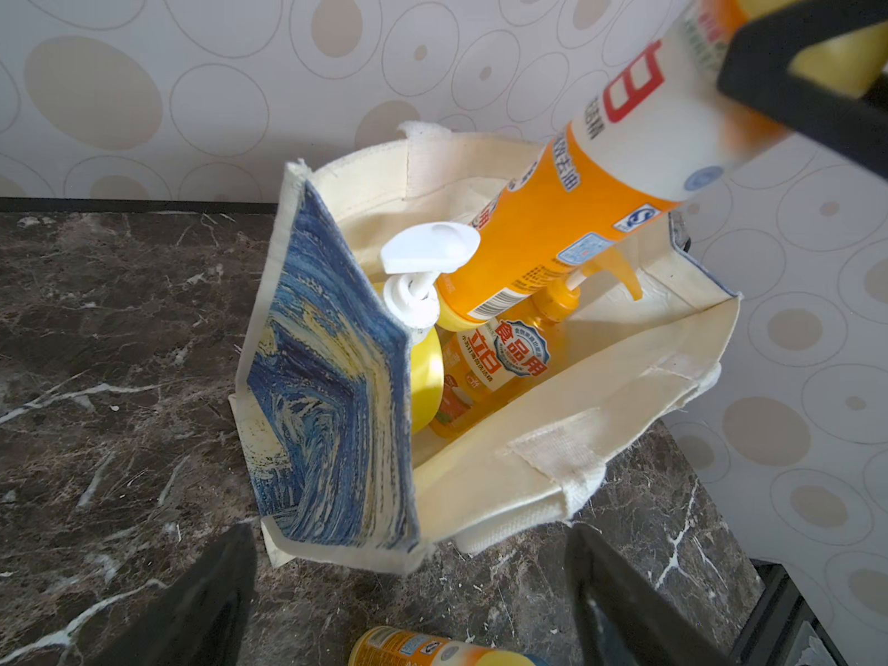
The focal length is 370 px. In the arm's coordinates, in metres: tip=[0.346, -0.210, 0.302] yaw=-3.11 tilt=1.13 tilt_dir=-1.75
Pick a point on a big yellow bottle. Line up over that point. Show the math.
Big yellow bottle: pixel (652, 140)
Where the gripper would land: (365, 559)
Error right in the picture ≈ 0.062 m
Error up in the picture ≈ 0.111 m
Picture right, in the arm's axes = (cos(yaw), sin(yaw)) = (cos(-3.11), sin(-3.11)) = (-1.000, -0.032)
Picture up, in the arm's axes = (-sin(yaw), cos(yaw)) = (0.032, -1.000)
Move = error right · picture right + error up · picture up = 0.062 · (-1.000, -0.032) + 0.111 · (0.032, -1.000) = (-0.058, -0.113) m
New position = tip + move = (0.346, -0.210) + (-0.058, -0.113) = (0.288, -0.323) m
Length of the move = √((-0.058)² + (-0.113)²) = 0.127 m
Lined up before the move (within 0.02 m)? 0.127 ≥ 0.02, so no
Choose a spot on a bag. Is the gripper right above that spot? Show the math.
Bag: pixel (519, 473)
Where the gripper would land: (365, 559)
Error right in the picture ≈ 0.065 m
Error up in the picture ≈ 0.032 m
Picture right, in the arm's axes = (cos(yaw), sin(yaw)) = (cos(-3.11), sin(-3.11)) = (-1.000, -0.032)
Picture up, in the arm's axes = (-sin(yaw), cos(yaw)) = (0.032, -1.000)
Move = error right · picture right + error up · picture up = 0.065 · (-1.000, -0.032) + 0.032 · (0.032, -1.000) = (-0.064, -0.034) m
New position = tip + move = (0.346, -0.210) + (-0.064, -0.034) = (0.282, -0.244) m
Length of the move = √((-0.064)² + (-0.034)²) = 0.072 m
Lined up (within 0.02 m)? 0.072 ≥ 0.02, so no
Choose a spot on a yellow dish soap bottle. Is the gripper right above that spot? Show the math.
Yellow dish soap bottle: pixel (497, 357)
Where the gripper would land: (365, 559)
Error right in the picture ≈ 0.144 m
Error up in the picture ≈ 0.164 m
Picture right, in the arm's axes = (cos(yaw), sin(yaw)) = (cos(-3.11), sin(-3.11)) = (-1.000, -0.032)
Picture up, in the arm's axes = (-sin(yaw), cos(yaw)) = (0.032, -1.000)
Move = error right · picture right + error up · picture up = 0.144 · (-1.000, -0.032) + 0.164 · (0.032, -1.000) = (-0.139, -0.169) m
New position = tip + move = (0.346, -0.210) + (-0.139, -0.169) = (0.207, -0.379) m
Length of the move = √((-0.139)² + (-0.169)²) = 0.219 m
Lined up (within 0.02 m)? 0.219 ≥ 0.02, so no
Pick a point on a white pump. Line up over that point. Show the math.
White pump: pixel (434, 248)
Where the gripper would land: (365, 559)
Error right in the picture ≈ 0.012 m
Error up in the picture ≈ 0.110 m
Picture right, in the arm's axes = (cos(yaw), sin(yaw)) = (cos(-3.11), sin(-3.11)) = (-1.000, -0.032)
Picture up, in the arm's axes = (-sin(yaw), cos(yaw)) = (0.032, -1.000)
Move = error right · picture right + error up · picture up = 0.012 · (-1.000, -0.032) + 0.110 · (0.032, -1.000) = (-0.008, -0.110) m
New position = tip + move = (0.346, -0.210) + (-0.008, -0.110) = (0.338, -0.320) m
Length of the move = √((-0.008)² + (-0.110)²) = 0.110 m
Lined up before the move (within 0.02 m)? 0.110 ≥ 0.02, so no
